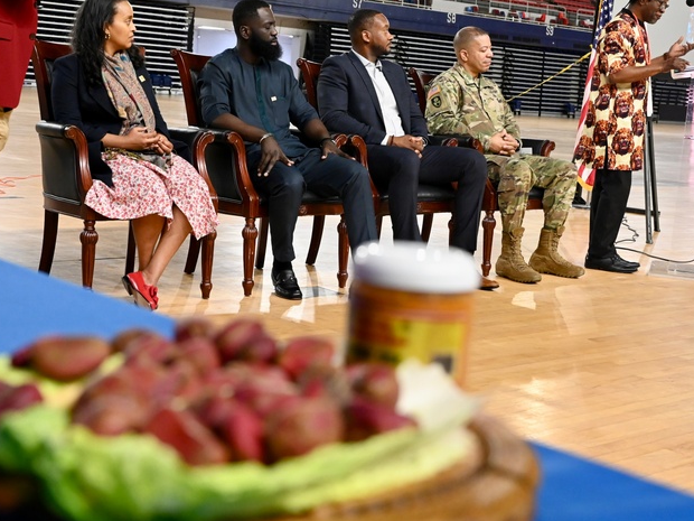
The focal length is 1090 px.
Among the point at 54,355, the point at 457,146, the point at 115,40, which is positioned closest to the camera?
the point at 54,355

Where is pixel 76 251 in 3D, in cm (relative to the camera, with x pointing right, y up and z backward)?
(-123, 4, -491)

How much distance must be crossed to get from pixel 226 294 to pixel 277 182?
49 cm

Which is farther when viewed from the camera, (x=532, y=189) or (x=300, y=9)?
(x=300, y=9)

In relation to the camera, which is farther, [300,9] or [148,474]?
[300,9]

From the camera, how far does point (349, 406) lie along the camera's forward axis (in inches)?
23.2

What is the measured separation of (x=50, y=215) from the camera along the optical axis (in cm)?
413

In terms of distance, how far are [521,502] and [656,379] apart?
2.93m

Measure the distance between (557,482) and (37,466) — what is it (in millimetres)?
365

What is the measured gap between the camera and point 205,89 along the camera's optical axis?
172 inches

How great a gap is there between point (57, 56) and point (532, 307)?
2177mm

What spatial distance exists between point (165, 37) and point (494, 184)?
52.7 ft

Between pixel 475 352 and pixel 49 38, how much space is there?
16.8 m

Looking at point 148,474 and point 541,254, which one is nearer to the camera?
point 148,474

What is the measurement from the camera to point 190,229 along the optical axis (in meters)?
4.07

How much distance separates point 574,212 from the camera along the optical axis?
775 cm

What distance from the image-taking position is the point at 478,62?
512 cm

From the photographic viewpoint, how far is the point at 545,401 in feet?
10.0

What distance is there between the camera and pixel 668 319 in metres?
4.34

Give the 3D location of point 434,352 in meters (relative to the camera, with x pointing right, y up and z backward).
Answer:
(0.06, -0.06, -0.71)

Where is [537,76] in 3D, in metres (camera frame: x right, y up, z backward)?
(4.45, 4.28, -25.36)

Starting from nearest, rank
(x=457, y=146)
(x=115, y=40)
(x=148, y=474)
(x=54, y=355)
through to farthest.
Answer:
1. (x=148, y=474)
2. (x=54, y=355)
3. (x=115, y=40)
4. (x=457, y=146)

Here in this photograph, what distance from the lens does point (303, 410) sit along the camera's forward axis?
0.56 metres
